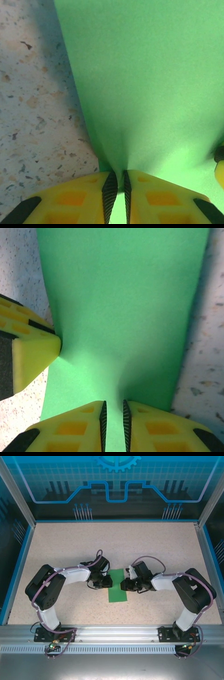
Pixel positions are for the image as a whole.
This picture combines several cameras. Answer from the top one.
am i left of the paper @ (160, 84)
Yep.

Forward gap along the approach axis between gripper tips and the paper @ (160, 84) in millimeters?
About 13 mm.

The paper @ (160, 84) - up or down from the gripper axis in the wrist image?
Up.

